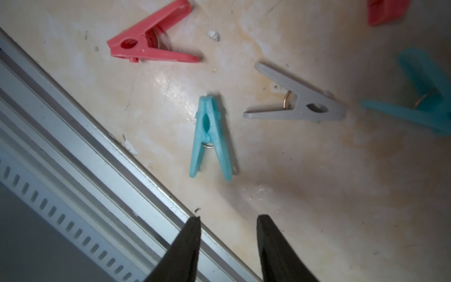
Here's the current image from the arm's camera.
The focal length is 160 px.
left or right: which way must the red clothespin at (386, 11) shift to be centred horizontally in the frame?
left
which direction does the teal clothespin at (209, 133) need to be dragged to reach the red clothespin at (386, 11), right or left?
right
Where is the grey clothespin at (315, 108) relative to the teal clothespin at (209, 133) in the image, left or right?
right
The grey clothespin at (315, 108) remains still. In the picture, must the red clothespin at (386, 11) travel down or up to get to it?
down
